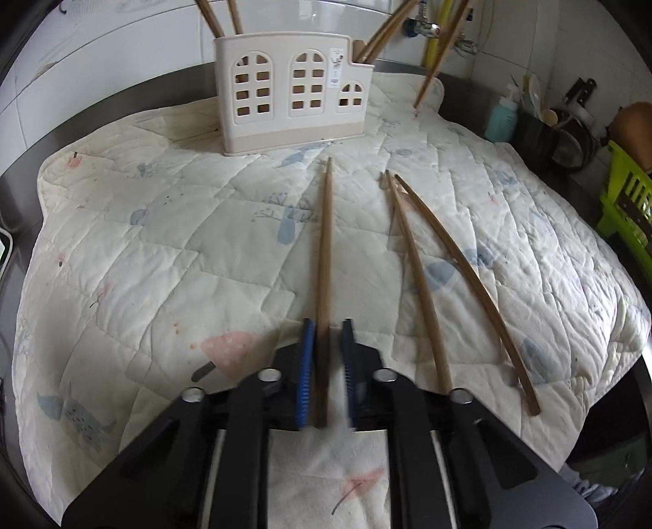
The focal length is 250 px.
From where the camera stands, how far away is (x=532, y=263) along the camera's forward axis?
6.85 inches

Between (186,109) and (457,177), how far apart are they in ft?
1.161

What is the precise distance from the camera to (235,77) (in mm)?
191

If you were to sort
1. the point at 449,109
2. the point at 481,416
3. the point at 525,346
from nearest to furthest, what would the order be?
the point at 481,416, the point at 525,346, the point at 449,109

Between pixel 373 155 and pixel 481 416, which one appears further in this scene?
pixel 373 155

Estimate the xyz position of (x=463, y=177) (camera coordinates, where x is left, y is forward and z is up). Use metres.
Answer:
(-0.164, 0.262, 0.105)

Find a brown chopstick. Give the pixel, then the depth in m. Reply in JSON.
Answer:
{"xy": [325, 252], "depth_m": 0.160}

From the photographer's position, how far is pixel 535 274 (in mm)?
165

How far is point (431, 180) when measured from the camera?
24.5 centimetres

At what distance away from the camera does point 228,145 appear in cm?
24.9

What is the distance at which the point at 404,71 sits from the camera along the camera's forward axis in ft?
1.243

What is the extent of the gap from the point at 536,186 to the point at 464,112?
371 mm

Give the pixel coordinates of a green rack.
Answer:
[628, 204]

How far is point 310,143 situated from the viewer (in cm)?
28.2

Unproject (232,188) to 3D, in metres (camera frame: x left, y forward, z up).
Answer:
(0.086, 0.208, 0.067)

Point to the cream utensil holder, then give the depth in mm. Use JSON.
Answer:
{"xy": [294, 94], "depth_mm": 229}

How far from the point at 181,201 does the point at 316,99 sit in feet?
0.605

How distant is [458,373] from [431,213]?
0.131 m

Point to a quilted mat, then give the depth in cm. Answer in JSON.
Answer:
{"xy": [163, 244], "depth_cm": 15.9}

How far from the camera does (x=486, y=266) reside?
168 mm

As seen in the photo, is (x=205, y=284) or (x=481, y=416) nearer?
(x=481, y=416)
